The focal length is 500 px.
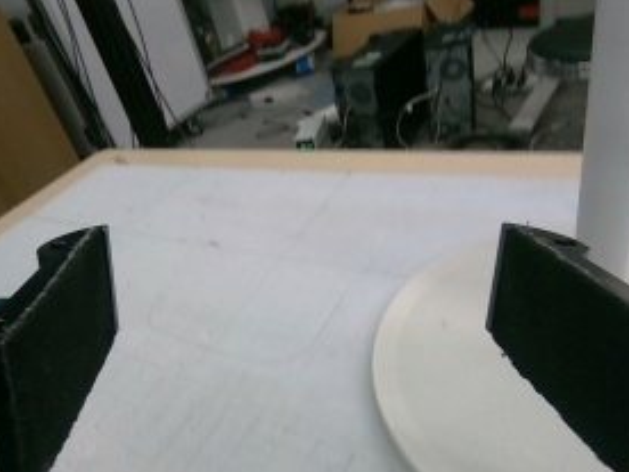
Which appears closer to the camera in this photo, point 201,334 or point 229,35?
point 201,334

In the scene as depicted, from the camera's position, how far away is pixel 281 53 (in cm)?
260.0

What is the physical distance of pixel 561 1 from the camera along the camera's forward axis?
162.2cm

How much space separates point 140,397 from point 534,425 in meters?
0.221

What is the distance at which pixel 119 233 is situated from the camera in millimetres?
495

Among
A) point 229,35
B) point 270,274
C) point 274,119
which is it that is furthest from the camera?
point 229,35

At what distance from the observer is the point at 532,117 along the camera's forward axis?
164.0cm

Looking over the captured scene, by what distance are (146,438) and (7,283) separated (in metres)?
0.291

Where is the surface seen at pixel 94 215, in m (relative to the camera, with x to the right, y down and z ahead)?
(-0.254, -0.024, 0.544)

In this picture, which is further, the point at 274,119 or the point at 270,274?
the point at 274,119

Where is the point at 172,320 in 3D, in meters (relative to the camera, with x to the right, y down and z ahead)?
(-0.107, 0.063, 0.360)

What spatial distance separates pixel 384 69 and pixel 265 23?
151.0 cm

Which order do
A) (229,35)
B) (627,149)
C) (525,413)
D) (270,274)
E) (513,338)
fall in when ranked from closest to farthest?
(513,338) → (627,149) → (525,413) → (270,274) → (229,35)

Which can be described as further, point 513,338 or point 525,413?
point 525,413

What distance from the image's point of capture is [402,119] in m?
1.679

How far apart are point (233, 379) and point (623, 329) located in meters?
0.258

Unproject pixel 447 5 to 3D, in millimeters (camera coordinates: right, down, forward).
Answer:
(578, -1014, 2259)

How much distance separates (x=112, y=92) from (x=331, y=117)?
0.810 metres

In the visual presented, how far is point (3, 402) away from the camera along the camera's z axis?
0.059 meters

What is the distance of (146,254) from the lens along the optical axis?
1.466 feet

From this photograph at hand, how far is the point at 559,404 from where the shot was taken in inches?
3.48

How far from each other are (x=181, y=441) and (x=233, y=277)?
5.55 inches

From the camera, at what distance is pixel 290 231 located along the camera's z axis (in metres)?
0.420
